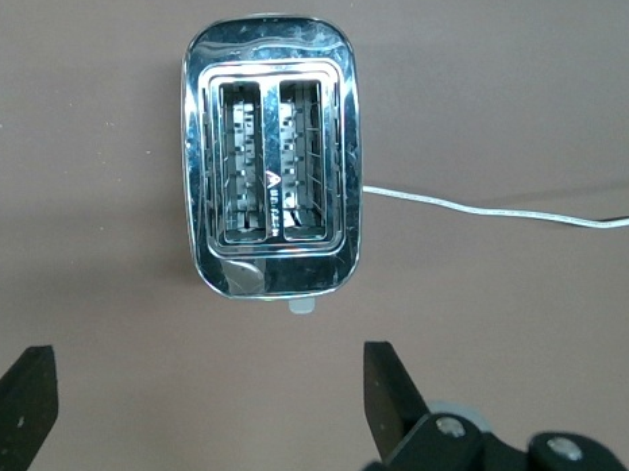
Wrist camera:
the toaster at (273, 168) major axis length	10 inches.
the toaster at (273, 168) width estimate	6 inches.
the toaster at (273, 168) distance from viewpoint	18 inches.
